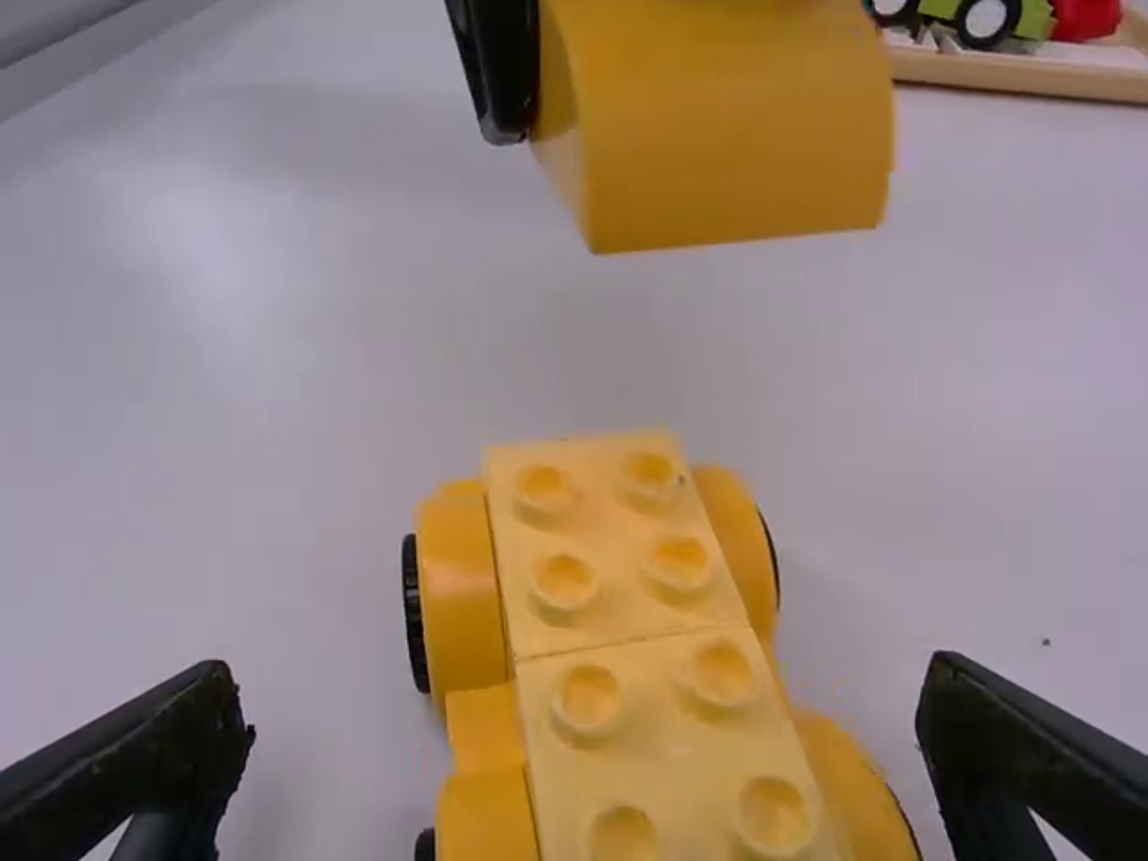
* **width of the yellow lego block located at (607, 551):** 3.2 cm
